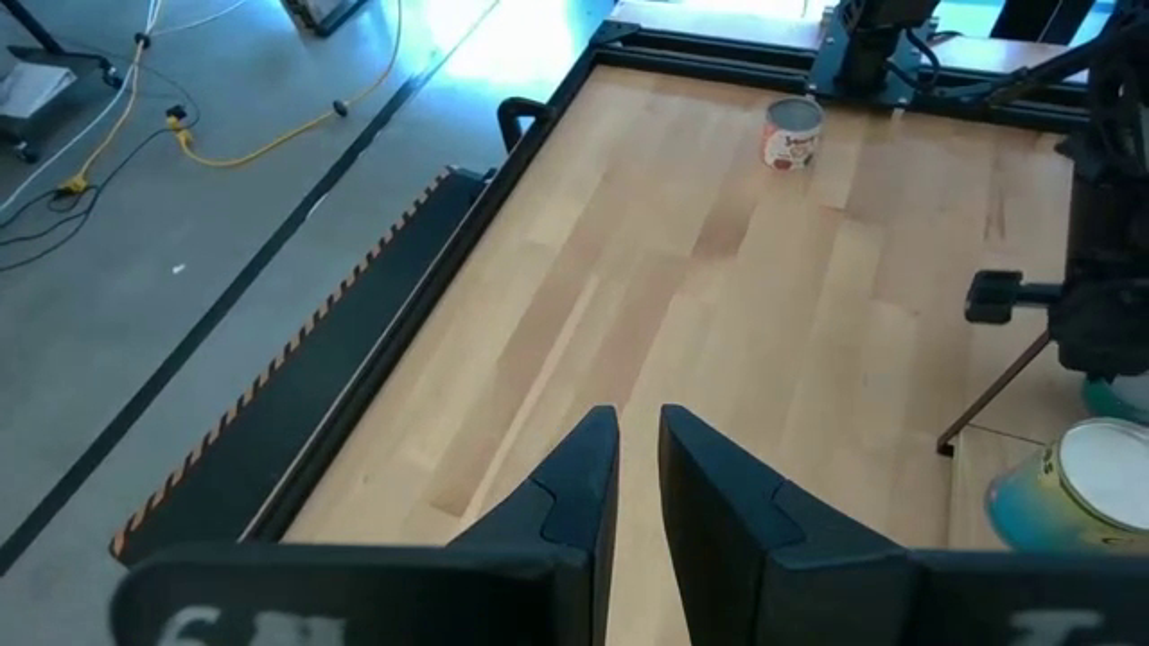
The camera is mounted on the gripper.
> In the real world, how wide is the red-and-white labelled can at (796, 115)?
Maybe 6.1 cm.
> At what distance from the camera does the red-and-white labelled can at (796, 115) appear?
Close to 66.5 cm.
